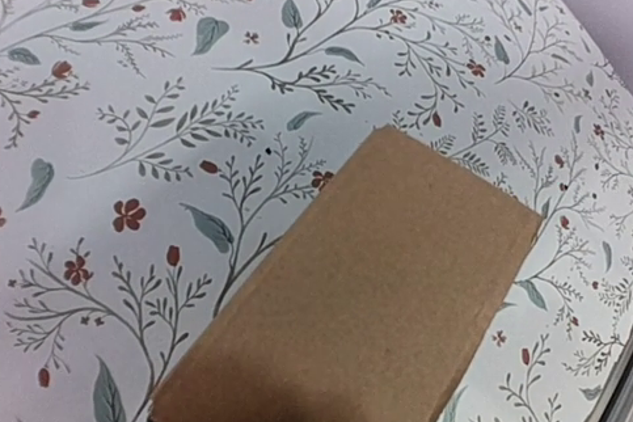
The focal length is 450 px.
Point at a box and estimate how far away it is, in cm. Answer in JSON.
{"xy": [357, 325], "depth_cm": 10.8}
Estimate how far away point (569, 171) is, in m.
0.36
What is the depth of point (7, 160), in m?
0.16
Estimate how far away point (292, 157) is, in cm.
23.9
